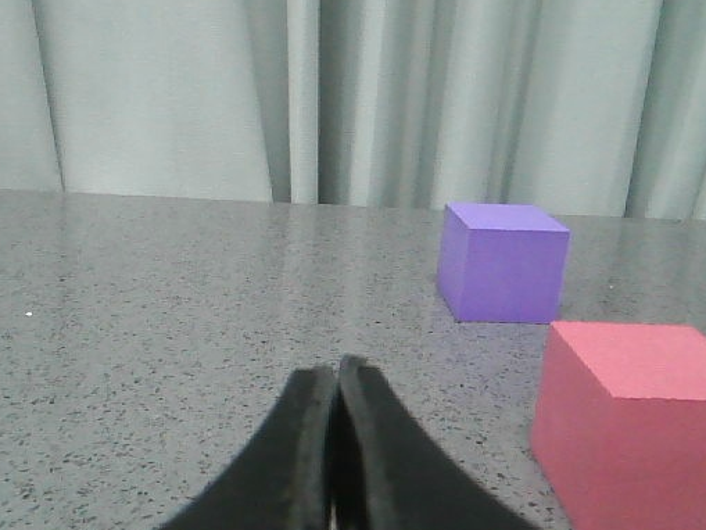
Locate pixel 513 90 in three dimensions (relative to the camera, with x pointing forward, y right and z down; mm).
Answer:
(677, 159, -172)

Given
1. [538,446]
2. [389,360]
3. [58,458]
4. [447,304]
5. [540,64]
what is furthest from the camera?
[540,64]

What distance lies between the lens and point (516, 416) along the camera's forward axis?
1.043 feet

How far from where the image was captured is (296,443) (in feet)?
0.293

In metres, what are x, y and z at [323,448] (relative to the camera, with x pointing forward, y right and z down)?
(0.094, -0.004, 0.025)

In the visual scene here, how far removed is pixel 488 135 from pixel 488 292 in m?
0.301

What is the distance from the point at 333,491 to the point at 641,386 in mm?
160

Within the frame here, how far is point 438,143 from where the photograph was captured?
68.1 cm

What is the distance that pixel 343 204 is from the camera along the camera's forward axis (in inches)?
27.36

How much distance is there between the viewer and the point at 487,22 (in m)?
0.626

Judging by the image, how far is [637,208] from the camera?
711 mm

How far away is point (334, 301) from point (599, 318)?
16.7 centimetres

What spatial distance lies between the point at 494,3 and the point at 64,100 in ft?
1.319

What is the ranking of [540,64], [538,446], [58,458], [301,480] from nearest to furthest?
[301,480]
[58,458]
[538,446]
[540,64]

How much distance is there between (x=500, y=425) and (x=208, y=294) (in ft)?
0.669

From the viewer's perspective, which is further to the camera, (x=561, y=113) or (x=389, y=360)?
(x=561, y=113)

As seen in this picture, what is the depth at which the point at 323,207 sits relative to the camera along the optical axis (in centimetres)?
65.5

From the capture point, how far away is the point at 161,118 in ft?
2.054

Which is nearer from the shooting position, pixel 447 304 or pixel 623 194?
pixel 447 304

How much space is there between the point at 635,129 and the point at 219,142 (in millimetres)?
400

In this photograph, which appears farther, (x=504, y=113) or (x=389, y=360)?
(x=504, y=113)

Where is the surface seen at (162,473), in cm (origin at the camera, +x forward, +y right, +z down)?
(26.0, -7.3, 8.0)

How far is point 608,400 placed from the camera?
0.743 ft
